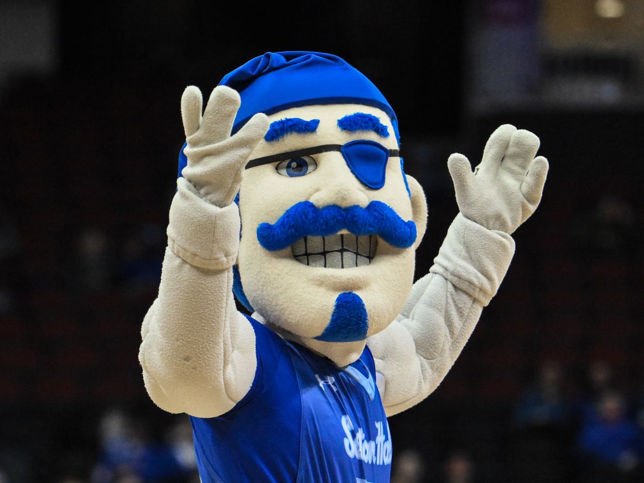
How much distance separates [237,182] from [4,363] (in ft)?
42.1

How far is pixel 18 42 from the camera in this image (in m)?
23.8

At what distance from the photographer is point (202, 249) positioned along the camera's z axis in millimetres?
4046

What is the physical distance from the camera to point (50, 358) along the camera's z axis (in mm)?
16773

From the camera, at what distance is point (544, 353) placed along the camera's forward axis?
17335 mm

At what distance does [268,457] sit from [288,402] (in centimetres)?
14

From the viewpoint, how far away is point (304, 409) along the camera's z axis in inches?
182

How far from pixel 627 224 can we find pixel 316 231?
49.4 feet

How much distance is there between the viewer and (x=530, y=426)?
1572 cm

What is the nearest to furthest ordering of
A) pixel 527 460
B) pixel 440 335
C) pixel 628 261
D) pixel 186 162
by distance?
pixel 186 162 < pixel 440 335 < pixel 527 460 < pixel 628 261

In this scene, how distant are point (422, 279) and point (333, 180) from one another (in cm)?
114

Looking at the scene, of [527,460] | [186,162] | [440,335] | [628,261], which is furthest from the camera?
[628,261]

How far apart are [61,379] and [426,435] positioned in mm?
2640

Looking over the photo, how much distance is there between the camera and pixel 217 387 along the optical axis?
4.32m

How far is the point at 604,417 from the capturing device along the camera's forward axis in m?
15.3

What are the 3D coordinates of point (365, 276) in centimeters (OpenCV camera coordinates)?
(9, 7, 461)

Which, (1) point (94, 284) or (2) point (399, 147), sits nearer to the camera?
(2) point (399, 147)

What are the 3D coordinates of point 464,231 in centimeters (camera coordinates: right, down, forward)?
(34, -2, 555)

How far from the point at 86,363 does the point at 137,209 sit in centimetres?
310

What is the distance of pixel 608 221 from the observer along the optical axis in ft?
63.0

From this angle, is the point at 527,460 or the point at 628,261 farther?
the point at 628,261

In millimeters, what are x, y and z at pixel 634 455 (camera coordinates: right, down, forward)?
(2040, 1395, 15150)
